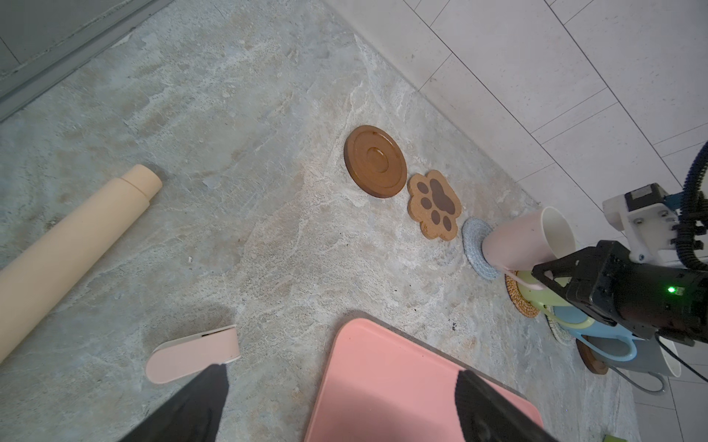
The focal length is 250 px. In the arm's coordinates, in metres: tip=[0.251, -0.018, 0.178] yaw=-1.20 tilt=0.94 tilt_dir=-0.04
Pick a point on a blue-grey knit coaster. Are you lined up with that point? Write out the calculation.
Blue-grey knit coaster: pixel (473, 244)
Going straight down, the gripper lands at: (258, 348)
Offset right in the picture: about 0.346 m
Offset up in the picture: about 0.148 m
Picture right, in the arm's axes = (cos(yaw), sin(yaw)) = (cos(-1.20), sin(-1.20)) = (0.362, -0.932)
Picture up, in the arm's axes = (-sin(yaw), cos(yaw)) = (0.932, 0.362)
Move = offset right * picture right + offset up * picture up = 0.346 * (0.362, -0.932) + 0.148 * (0.932, 0.362) = (0.263, -0.269) m
Target = tip + move = (0.251, -0.018) + (0.263, -0.269) = (0.514, -0.287) m
Distance to move = sqrt(0.263^2 + (-0.269)^2) = 0.376 m
Lined up (within 0.02 m)? 0.376 >= 0.02, so no
